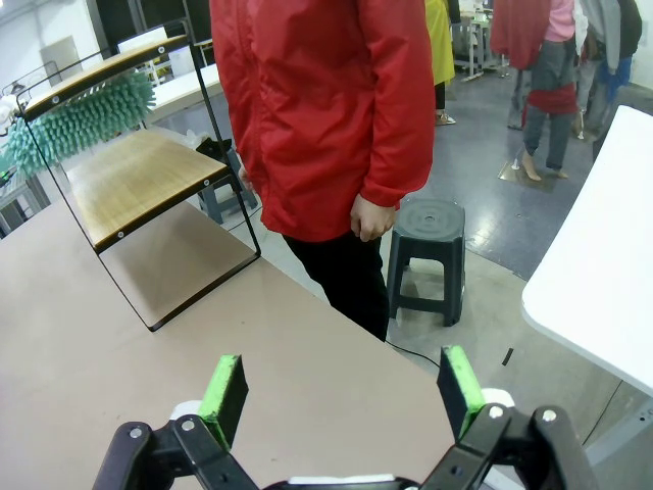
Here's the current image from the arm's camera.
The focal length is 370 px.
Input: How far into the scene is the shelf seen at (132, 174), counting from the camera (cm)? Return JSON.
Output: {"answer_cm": 52}
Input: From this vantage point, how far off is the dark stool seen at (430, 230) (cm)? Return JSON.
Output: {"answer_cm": 127}
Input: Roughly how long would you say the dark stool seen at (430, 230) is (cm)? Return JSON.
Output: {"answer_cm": 44}
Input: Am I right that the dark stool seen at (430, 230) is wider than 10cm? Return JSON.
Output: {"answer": true}
